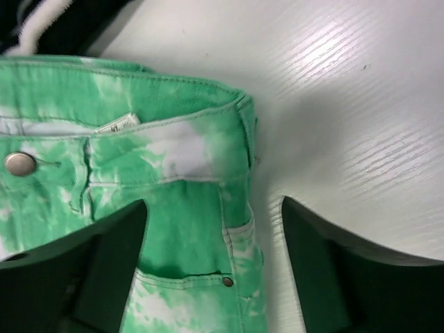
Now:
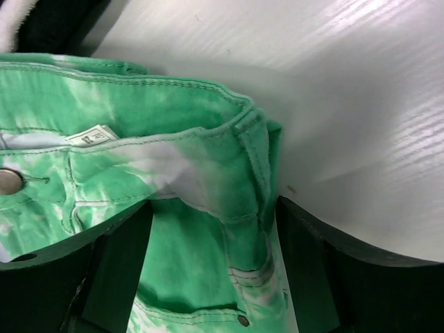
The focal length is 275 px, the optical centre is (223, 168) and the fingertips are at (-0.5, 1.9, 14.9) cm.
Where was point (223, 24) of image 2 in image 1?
[204, 35]
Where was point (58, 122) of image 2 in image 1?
[77, 112]
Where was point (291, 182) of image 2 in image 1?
[257, 153]
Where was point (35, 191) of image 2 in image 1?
[45, 175]
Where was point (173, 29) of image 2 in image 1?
[165, 40]
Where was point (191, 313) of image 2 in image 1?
[182, 278]
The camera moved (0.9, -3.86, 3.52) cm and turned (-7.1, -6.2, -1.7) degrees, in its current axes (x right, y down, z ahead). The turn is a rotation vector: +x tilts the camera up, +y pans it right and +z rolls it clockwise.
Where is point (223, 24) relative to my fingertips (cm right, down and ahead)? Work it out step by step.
Match in image 1: (204, 35)
Lens distortion: small
Corrected for the turn = (204, 35) rotated by (7.1, 6.2, 1.7) degrees = (238, -10)
Shift in y = -10 - 24 = -34 px
Pixels from centre = -10 - 168 = -178 px
Depth = (focal length · move down - pixels from centre · move ahead) / shift = (275 · (-3.86) - (-178) · 3.52) / (-34) = (-1061.5 - (-626.56)) / (-34) = -434.94 / (-34) = 12.8 cm
Right of the camera = (x - centre x) · depth / focal length = (223 - 223) · 12.8 / 275 = 0.0 cm
Down from the camera = (y - centre y) · depth / focal length = (24 - 168) · 12.8 / 275 = -6.7 cm
From the fingertips = (right, down, depth) - fingertips = (0.0, -6.7, 12.8) - (-0.5, 1.9, 14.9) = (0.5, -8.6, -2.1) cm
Between the fingers? no
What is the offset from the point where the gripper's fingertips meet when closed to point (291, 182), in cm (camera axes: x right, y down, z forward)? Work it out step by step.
Match in image 1: (257, 153)
Lens distortion: small
Corrected for the turn = (257, 153) rotated by (7.1, 6.2, 1.7) degrees = (289, 119)
Shift in y = 119 - 182 = -63 px
Pixels from centre = 119 - 168 = -49 px
Depth = (focal length · move down - pixels from centre · move ahead) / shift = (275 · (-3.86) - (-49) · 3.52) / (-63) = (-1061.5 - (-172.48)) / (-63) = -889.02 / (-63) = 14.1 cm
Right of the camera = (x - centre x) · depth / focal length = (291 - 223) · 14.1 / 275 = 3.5 cm
Down from the camera = (y - centre y) · depth / focal length = (182 - 168) · 14.1 / 275 = 0.7 cm
From the fingertips = (right, down, depth) - fingertips = (3.5, 0.7, 14.1) - (-0.5, 1.9, 14.9) = (4.0, -1.2, -0.8) cm
Between the fingers? maybe
